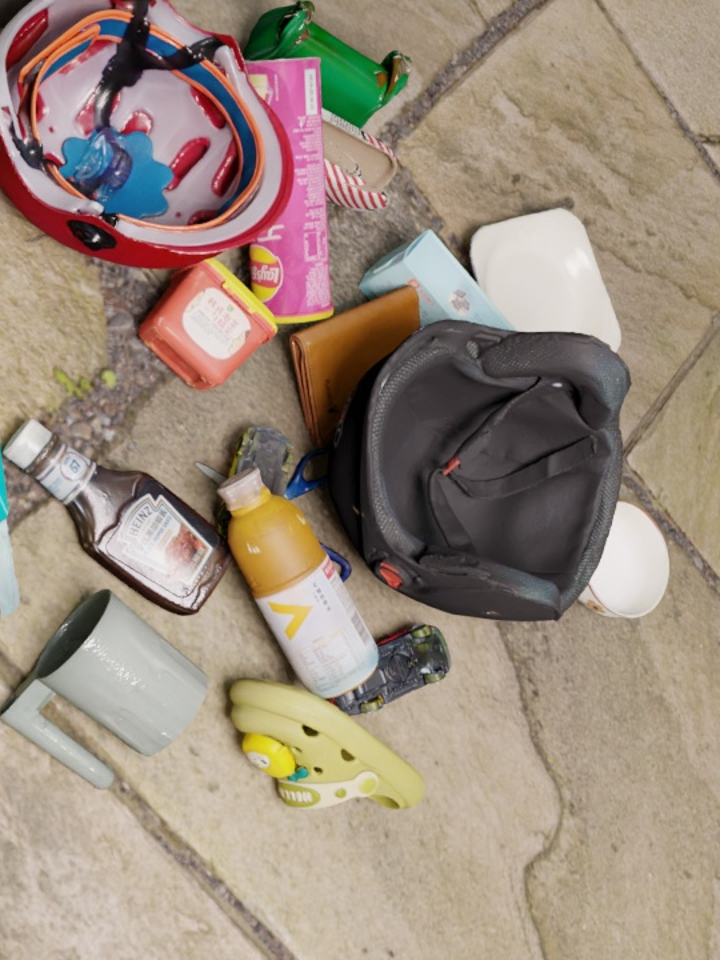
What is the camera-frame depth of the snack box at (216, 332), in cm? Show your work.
Opposite edges: (166, 365), (245, 285)
Physical size across the view: about 9.2 cm
Size in pixels = sqrt((245 - 166)^2 + (365 - 285)^2) = 112 px
Focal length: about 1220 px
Depth = focal length * physical size / size in pixels = 1220 * 9.2 / 112 = 100.2 cm
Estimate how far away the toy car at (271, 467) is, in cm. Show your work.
Opposite edges: (264, 426), (223, 536)
Physical size across the view: about 9.8 cm
Size in pixels = sqrt((264 - 223)^2 + (536 - 426)^2) = 117 px
Depth = focal length * physical size / size in pixels = 1220 * 9.8 / 117 = 102.2 cm
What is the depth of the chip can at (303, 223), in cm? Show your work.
Opposite edges: (278, 60), (293, 324)
Physical size across the view: about 22.0 cm
Size in pixels = sqrt((293 - 278)^2 + (324 - 60)^2) = 264 px
Depth = focal length * physical size / size in pixels = 1220 * 22.0 / 264 = 101.7 cm
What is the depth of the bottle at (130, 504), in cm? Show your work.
Opposite edges: (12, 434), (214, 589)
Physical size across the view: about 19.8 cm
Size in pixels = sqrt((214 - 12)^2 + (589 - 434)^2) = 255 px
Depth = focal length * physical size / size in pixels = 1220 * 19.8 / 255 = 94.7 cm
